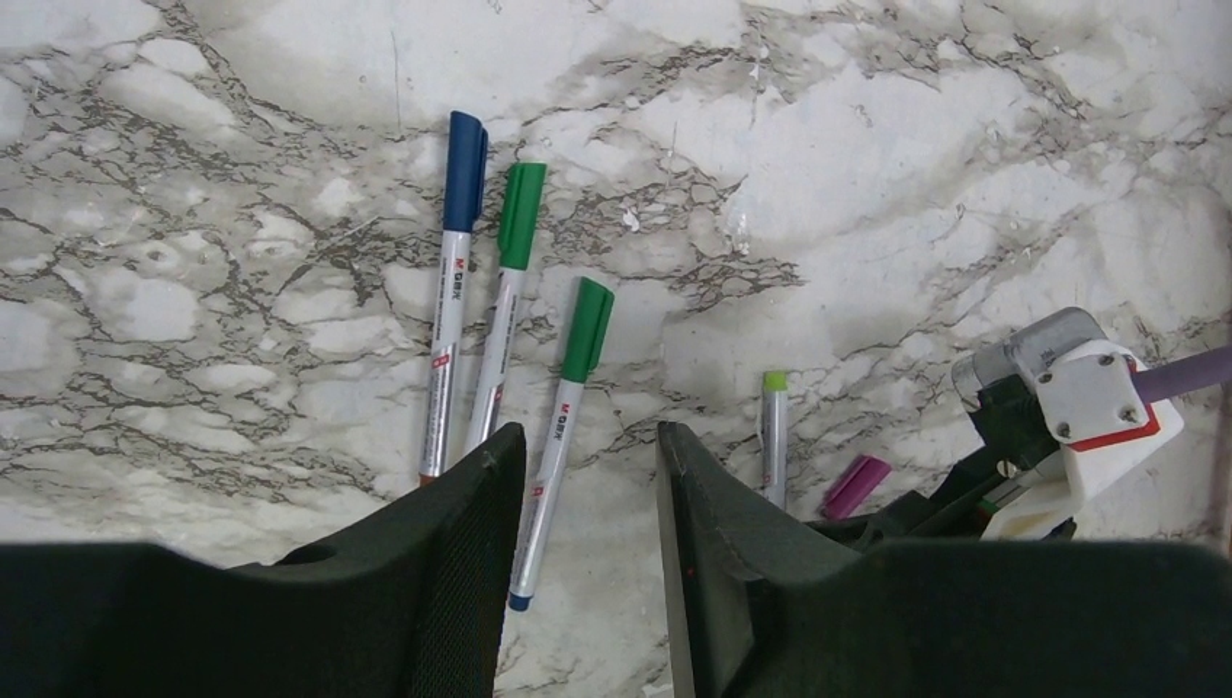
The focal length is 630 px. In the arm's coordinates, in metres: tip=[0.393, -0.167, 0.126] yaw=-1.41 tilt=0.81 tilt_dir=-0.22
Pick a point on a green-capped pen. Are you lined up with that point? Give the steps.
Green-capped pen: at (592, 311)
Where the gripper would land if lowered vertically: (502, 369)
Offset right in the image ≈ 0.036 m
Offset up in the image ≈ 0.022 m
Image right, in the arm's axes = (cos(yaw), sin(yaw)) = (cos(-1.41), sin(-1.41)) = (0.160, -0.987)
Image up, in the arm's axes = (-sin(yaw), cos(yaw)) = (0.987, 0.160)
Move = offset right · image right + offset up · image up = 0.036 · (0.160, -0.987) + 0.022 · (0.987, 0.160) = (0.027, -0.032) m
Target = tip + move = (0.393, -0.167) + (0.027, -0.032) = (0.420, -0.199) m
Distance to move = √(0.027² + (-0.032)²) = 0.042 m
Lined up (within 0.02 m)? 0.042 ≥ 0.02, so no
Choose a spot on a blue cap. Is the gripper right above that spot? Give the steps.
Blue cap: at (468, 137)
Where the gripper would land if lowered vertically: (502, 369)
Offset right in the image ≈ -0.012 m
Offset up in the image ≈ 0.085 m
Image right, in the arm's axes = (cos(yaw), sin(yaw)) = (cos(-1.41), sin(-1.41)) = (0.160, -0.987)
Image up, in the arm's axes = (-sin(yaw), cos(yaw)) = (0.987, 0.160)
Move = offset right · image right + offset up · image up = -0.012 · (0.160, -0.987) + 0.085 · (0.987, 0.160) = (0.082, 0.025) m
Target = tip + move = (0.393, -0.167) + (0.082, 0.025) = (0.475, -0.142) m
Distance to move = √(0.082² + 0.025²) = 0.086 m
Lined up (within 0.02 m)? 0.086 ≥ 0.02, so no
